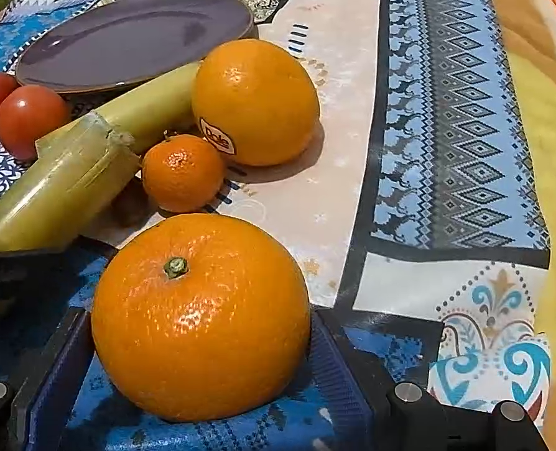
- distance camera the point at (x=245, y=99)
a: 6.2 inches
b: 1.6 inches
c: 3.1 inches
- a
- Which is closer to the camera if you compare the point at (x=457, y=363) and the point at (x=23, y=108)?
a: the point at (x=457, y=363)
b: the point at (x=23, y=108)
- a
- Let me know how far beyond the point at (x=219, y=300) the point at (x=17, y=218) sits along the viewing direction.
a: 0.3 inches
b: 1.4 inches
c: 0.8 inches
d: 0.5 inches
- b
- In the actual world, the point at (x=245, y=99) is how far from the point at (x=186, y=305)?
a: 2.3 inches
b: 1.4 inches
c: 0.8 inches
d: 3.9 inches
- d
